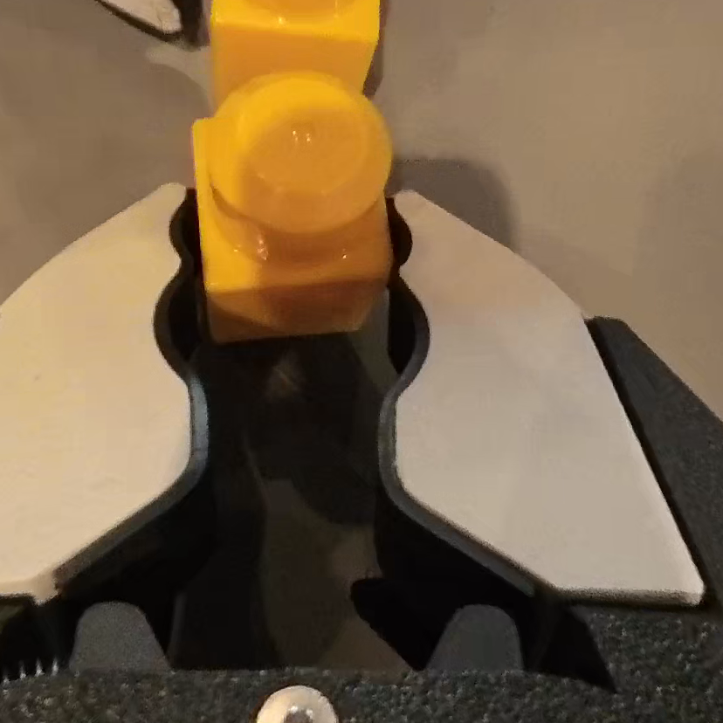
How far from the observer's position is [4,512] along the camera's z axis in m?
0.068

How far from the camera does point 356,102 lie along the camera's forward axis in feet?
0.316

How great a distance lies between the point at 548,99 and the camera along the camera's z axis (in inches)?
6.67

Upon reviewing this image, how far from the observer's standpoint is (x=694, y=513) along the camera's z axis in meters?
0.074

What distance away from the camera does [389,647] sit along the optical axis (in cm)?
14.3

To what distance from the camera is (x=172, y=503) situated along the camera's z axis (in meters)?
0.070
